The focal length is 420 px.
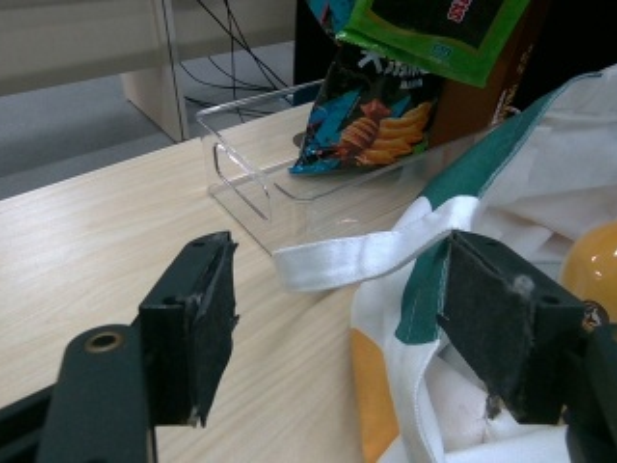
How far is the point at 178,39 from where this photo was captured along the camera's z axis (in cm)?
149.2

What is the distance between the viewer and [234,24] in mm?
1574

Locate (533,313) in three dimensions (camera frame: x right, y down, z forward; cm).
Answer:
(3.8, 1.4, 7.1)

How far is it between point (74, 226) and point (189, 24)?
1.37m

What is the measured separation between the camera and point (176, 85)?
1.58m

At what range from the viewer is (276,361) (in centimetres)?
26.5

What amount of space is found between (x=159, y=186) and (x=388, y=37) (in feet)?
0.81

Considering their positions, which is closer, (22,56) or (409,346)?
(409,346)

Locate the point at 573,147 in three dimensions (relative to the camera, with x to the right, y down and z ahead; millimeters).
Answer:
(181, -57, 284)

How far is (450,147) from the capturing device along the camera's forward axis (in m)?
0.36

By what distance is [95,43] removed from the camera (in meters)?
1.33

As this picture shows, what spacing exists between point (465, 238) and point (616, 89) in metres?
0.23

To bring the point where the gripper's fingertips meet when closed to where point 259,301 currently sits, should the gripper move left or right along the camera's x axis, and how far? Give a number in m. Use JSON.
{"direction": "left", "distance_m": 0.044}

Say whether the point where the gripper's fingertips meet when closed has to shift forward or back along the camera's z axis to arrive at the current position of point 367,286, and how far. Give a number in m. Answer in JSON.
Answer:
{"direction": "forward", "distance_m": 0.127}

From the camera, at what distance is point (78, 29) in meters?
1.28

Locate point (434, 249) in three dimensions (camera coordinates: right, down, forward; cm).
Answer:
(5.6, 0.8, 18.5)

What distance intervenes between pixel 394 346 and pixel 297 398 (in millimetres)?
98

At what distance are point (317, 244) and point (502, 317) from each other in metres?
0.13

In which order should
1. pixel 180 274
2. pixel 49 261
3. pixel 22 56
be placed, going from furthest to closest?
pixel 22 56, pixel 49 261, pixel 180 274

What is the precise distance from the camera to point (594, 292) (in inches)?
6.20

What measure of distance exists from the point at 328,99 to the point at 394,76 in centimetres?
6.0

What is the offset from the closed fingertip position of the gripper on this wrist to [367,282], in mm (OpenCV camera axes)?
(25, 22, 128)

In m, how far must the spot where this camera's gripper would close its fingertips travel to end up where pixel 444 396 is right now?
0.14

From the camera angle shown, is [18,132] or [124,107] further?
[124,107]

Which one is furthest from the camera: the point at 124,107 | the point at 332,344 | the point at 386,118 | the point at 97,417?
the point at 124,107

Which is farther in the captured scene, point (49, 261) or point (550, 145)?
point (49, 261)

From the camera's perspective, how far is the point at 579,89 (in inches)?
9.51
